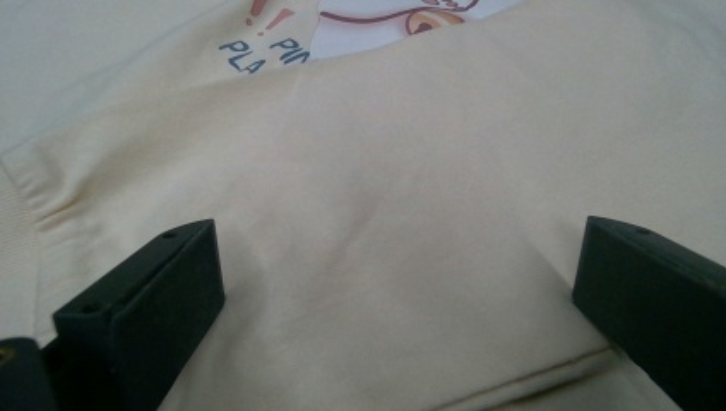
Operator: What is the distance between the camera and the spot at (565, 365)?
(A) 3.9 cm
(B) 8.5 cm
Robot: (B)
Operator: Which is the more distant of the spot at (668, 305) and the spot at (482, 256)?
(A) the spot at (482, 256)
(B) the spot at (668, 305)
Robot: (A)
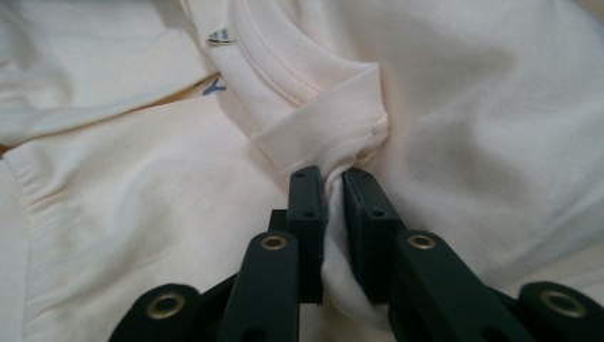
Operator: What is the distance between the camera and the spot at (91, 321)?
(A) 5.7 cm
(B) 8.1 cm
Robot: (B)
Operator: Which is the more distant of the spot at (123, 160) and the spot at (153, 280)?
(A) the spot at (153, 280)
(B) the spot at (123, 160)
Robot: (B)
